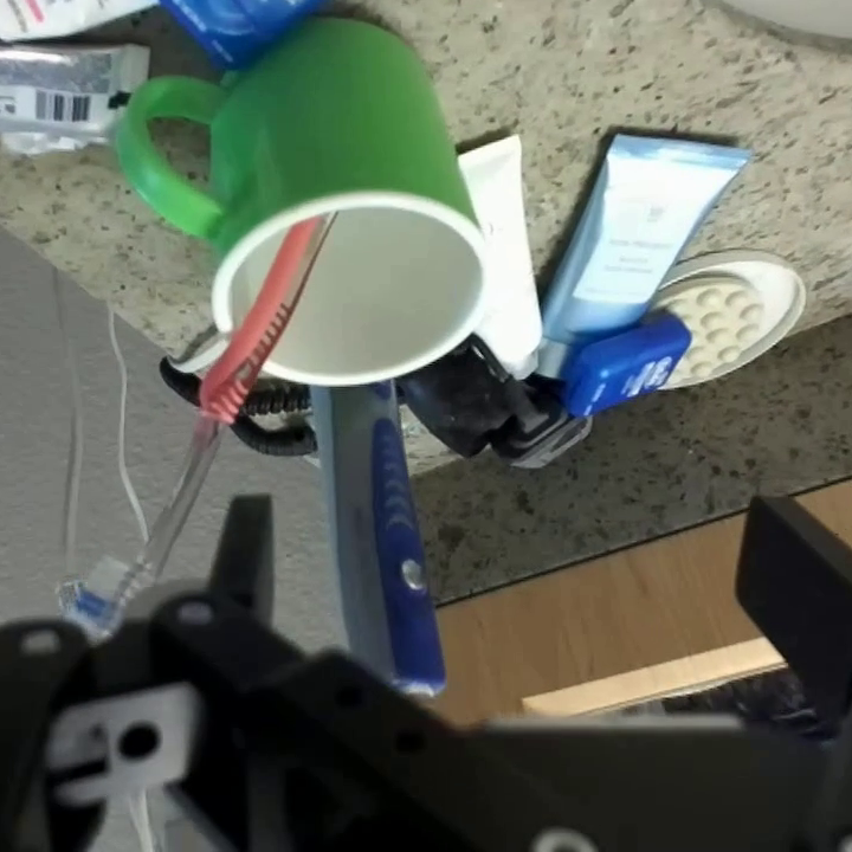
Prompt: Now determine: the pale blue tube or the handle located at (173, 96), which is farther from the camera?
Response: The pale blue tube.

